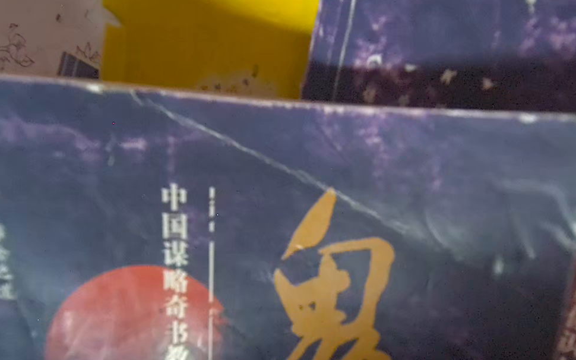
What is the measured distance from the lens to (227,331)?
0.255 ft

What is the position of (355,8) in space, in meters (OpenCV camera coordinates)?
(0.016, -0.035, 0.093)

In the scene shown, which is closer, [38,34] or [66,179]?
[66,179]

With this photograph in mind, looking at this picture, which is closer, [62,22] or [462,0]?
[462,0]

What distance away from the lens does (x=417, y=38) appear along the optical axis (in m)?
0.09

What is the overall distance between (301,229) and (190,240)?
0.02 meters

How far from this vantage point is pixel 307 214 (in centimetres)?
7.2

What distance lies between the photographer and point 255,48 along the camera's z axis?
4.40 inches

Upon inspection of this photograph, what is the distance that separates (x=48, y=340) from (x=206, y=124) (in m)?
0.06

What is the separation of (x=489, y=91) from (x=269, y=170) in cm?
4.8

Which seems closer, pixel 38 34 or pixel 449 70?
pixel 449 70

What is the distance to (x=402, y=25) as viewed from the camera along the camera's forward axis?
0.09 metres

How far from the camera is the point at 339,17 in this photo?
0.10 meters

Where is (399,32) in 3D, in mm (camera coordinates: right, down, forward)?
(24, -29, 90)

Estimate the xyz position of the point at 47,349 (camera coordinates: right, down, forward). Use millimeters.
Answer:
(-51, 34, 86)

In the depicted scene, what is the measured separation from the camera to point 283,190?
73 mm

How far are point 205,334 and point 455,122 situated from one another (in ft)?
0.19

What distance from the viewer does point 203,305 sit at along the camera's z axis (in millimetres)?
78

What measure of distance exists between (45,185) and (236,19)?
6.1cm

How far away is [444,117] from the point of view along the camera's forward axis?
0.216 feet
